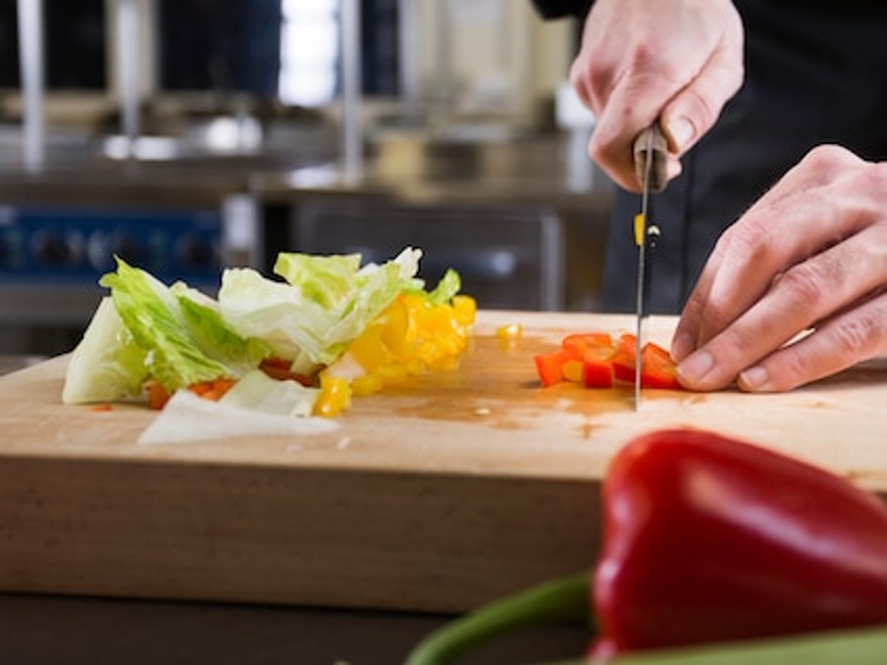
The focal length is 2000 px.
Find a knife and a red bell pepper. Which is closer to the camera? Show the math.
Knife: at (649, 182), depth ≈ 85.2 cm
Red bell pepper: at (752, 551), depth ≈ 54.7 cm
Depths: 54.7 < 85.2
Answer: red bell pepper
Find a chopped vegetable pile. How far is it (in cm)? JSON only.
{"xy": [273, 333], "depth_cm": 79.5}
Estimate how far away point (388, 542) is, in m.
0.670
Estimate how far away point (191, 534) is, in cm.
67.8
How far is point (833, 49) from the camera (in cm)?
102.2
